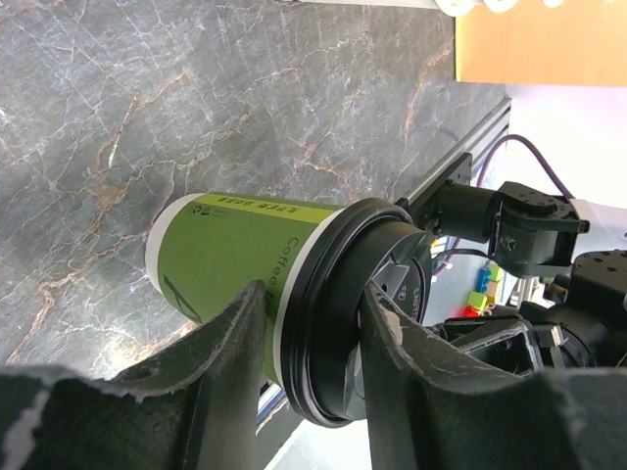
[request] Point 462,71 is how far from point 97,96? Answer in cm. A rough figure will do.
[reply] It comes to 41 centimetres.
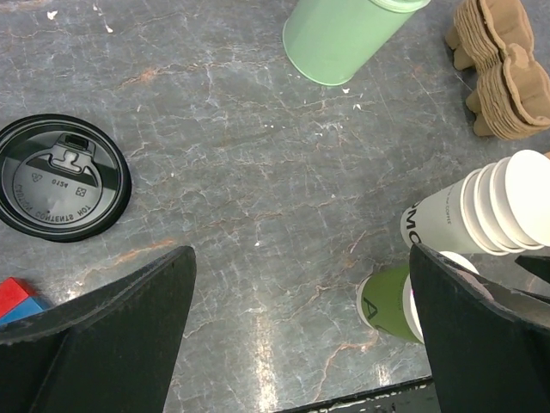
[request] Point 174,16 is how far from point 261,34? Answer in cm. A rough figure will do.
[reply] It comes to 10 centimetres.
